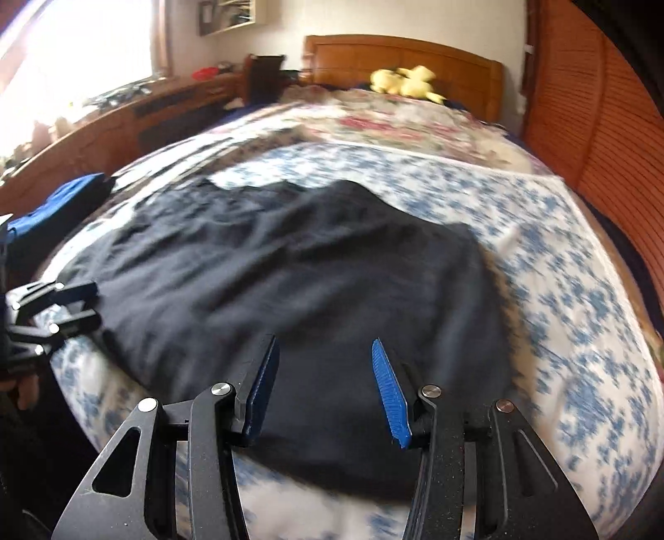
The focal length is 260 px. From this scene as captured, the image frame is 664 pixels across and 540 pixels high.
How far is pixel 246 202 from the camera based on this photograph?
33.6 centimetres

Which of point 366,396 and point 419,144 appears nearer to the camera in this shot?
point 366,396

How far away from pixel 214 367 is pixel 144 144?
1449 mm

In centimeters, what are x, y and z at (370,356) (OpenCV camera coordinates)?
(3.1, 5.6, 16.8)

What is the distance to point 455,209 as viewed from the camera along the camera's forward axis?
391 millimetres

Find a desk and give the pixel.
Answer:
(124,121)

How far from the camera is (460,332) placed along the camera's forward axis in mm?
173

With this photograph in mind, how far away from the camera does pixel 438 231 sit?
28.6cm

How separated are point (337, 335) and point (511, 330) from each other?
203mm

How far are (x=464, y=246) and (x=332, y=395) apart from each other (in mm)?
213

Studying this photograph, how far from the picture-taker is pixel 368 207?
0.288m

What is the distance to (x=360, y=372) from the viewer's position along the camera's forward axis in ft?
0.522

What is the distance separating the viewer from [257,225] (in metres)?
0.271

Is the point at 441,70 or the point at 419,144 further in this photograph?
the point at 441,70

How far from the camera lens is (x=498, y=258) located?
30.3 centimetres

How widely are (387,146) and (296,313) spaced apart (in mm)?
629

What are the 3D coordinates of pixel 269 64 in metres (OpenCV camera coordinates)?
(-0.326, -1.223, 1.083)

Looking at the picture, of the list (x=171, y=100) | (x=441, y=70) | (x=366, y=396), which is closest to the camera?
(x=366, y=396)
